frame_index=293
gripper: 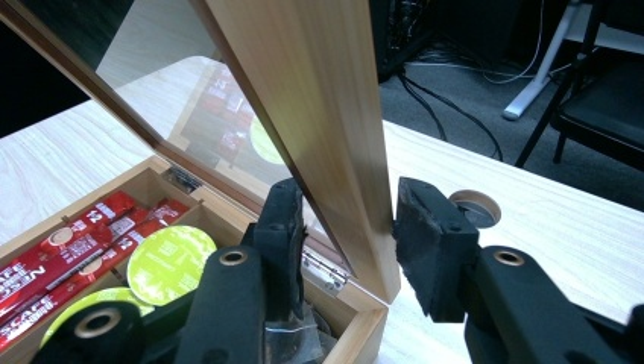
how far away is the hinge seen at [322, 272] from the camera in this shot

7.7 inches

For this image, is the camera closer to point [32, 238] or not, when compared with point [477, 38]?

yes

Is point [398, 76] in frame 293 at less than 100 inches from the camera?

yes

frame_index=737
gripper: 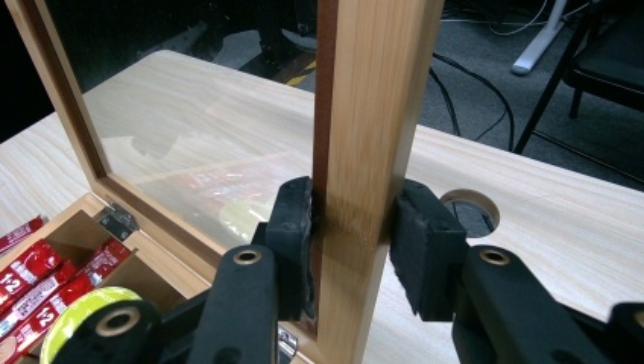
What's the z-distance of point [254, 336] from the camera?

2.0 inches

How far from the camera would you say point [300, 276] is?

2.9 inches

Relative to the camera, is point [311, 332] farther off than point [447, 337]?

no

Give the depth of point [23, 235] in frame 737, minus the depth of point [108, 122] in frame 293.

-5.8 inches

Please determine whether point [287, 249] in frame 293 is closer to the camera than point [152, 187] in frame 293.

yes

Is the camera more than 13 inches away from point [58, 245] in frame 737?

no

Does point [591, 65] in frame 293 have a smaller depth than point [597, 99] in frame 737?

no

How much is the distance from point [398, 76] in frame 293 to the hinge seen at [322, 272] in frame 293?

71.3 inches

